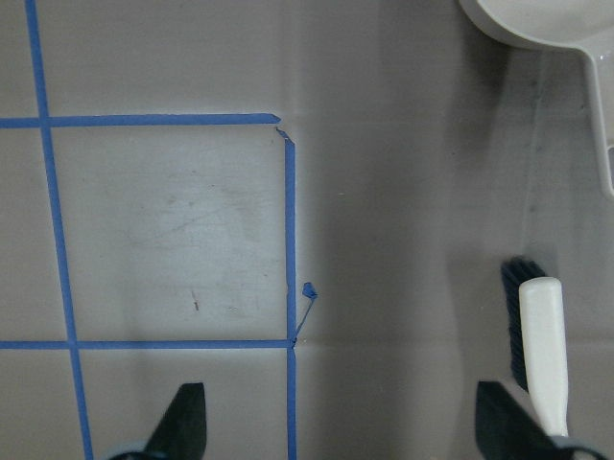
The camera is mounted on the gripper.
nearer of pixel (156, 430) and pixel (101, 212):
pixel (156, 430)
